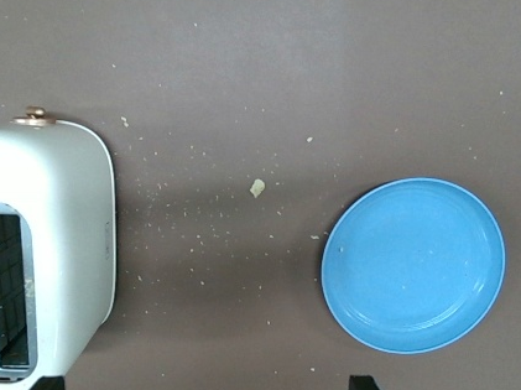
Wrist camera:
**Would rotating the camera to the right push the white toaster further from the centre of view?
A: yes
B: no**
A: yes

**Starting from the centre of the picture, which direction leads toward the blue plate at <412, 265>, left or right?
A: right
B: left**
A: right

